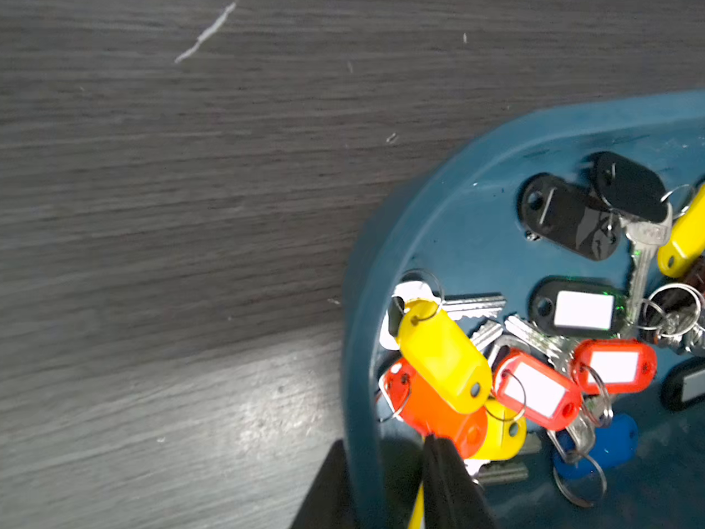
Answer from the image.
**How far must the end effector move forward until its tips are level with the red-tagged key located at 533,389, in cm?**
3.8 cm

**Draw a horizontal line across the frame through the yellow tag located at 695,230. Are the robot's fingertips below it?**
yes

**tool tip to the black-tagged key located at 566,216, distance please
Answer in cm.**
9.8 cm

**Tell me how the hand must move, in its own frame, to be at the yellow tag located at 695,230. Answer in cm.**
13.3 cm right; 2.6 cm up; 8.2 cm forward

